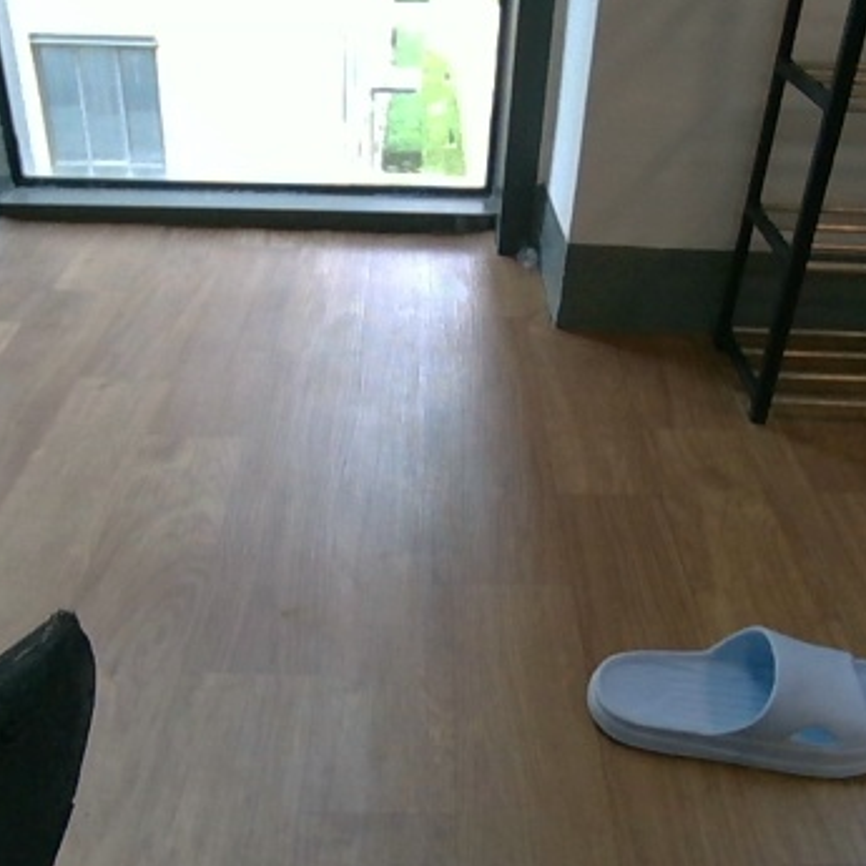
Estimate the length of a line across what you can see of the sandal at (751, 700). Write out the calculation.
Actual size: about 10.3 cm
Opposite edges: (741, 764), (763, 628)
Size in the image = sqrt((763 - 741)^2 + (764 - 628)^2) = 138 px
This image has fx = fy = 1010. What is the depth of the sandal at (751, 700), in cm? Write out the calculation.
Distance = focal length * actual size / size in the image = 1010 * 10.3 / 138 = 75.4 cm
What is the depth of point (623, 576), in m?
0.886
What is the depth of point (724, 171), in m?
1.216
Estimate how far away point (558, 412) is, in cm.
113.2
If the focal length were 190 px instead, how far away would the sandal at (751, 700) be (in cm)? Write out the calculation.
Distance = focal length * actual size / size in the image = 190 * 10.3 / 138 = 14.2 cm
